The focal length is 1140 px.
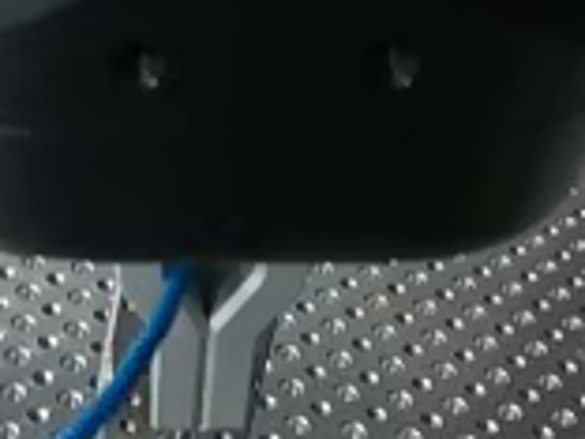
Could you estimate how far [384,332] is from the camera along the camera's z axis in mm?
459

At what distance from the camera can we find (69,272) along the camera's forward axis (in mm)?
446

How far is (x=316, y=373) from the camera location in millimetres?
429

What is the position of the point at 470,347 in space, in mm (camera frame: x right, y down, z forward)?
(69, 50, 458)

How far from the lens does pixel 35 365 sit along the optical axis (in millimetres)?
395

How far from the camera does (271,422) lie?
1.299ft

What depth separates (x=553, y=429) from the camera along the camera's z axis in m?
0.43

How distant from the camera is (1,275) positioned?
0.44m

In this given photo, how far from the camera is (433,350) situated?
17.77 inches

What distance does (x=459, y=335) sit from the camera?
1.520 ft
